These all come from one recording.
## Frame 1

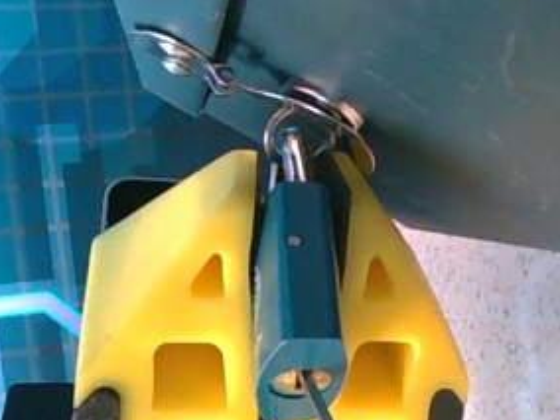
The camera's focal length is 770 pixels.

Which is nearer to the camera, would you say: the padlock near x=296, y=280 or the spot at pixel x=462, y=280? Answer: padlock near x=296, y=280
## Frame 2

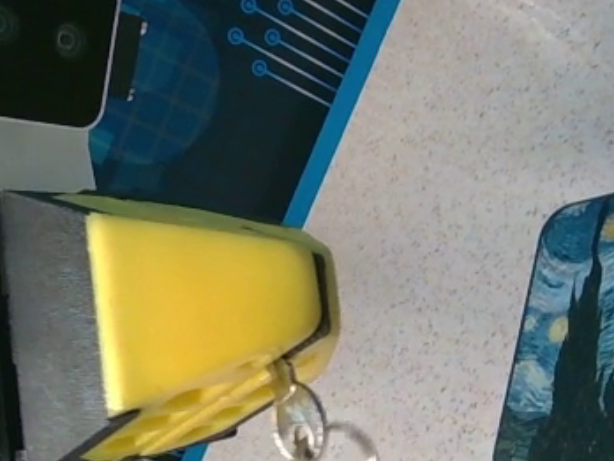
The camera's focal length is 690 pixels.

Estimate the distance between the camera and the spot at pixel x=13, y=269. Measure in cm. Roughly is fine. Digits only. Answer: 13
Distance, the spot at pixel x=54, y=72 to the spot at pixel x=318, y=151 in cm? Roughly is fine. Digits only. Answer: 66
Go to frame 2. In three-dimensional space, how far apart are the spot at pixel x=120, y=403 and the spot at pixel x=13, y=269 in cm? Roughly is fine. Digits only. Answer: 5
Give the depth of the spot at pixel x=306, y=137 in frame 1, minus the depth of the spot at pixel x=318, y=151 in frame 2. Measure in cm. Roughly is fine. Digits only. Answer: -70
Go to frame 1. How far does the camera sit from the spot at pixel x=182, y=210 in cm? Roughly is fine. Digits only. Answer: 11
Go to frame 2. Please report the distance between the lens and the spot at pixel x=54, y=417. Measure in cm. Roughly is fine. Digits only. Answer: 12
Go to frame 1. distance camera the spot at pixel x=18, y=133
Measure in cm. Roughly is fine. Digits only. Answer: 69
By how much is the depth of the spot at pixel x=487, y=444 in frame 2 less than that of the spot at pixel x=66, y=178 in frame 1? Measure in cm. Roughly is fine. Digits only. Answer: 29
